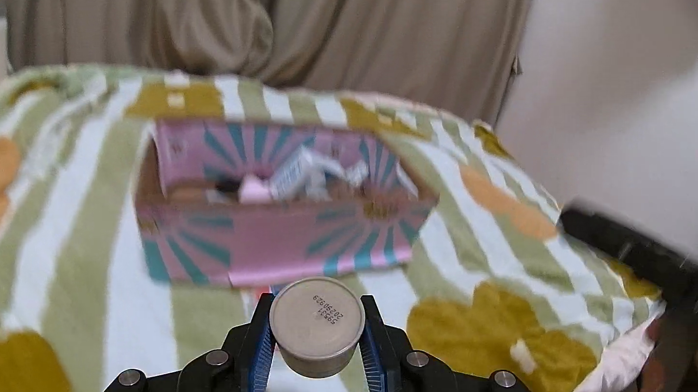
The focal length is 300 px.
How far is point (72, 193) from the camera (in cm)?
31.7
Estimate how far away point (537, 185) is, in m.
0.760
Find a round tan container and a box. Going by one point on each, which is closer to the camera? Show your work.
Round tan container: at (315, 315), depth ≈ 10.2 cm
Box: at (197, 241), depth ≈ 24.4 cm
Depths: 10.2 < 24.4
Answer: round tan container
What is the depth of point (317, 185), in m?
0.338
